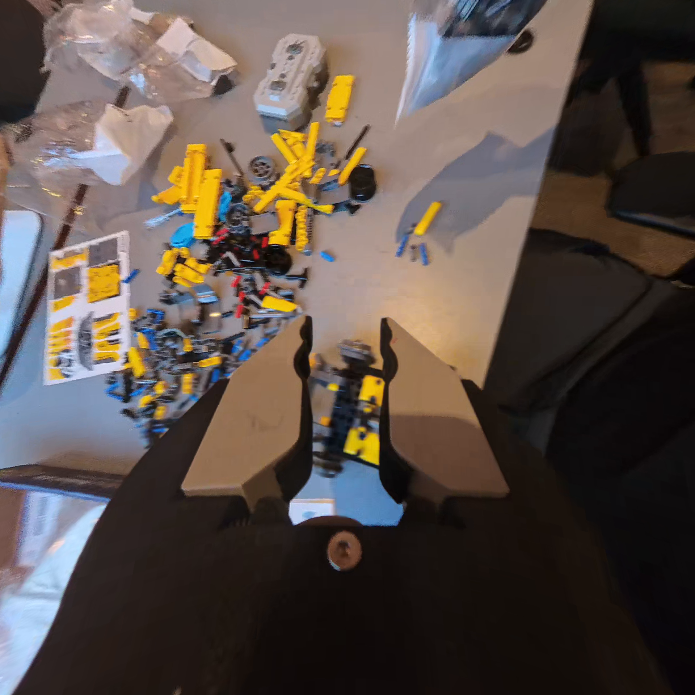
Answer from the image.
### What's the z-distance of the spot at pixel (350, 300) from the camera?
0.320 m.

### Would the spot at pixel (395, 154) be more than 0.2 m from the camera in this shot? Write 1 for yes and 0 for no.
1

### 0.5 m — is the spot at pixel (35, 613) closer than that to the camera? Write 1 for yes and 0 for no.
1

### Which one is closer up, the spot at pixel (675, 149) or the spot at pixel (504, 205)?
The spot at pixel (504, 205).

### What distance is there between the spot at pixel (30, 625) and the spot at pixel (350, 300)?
0.425 m.

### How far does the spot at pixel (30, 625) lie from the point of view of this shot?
0.265 m.

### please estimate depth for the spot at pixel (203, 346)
0.337 m.

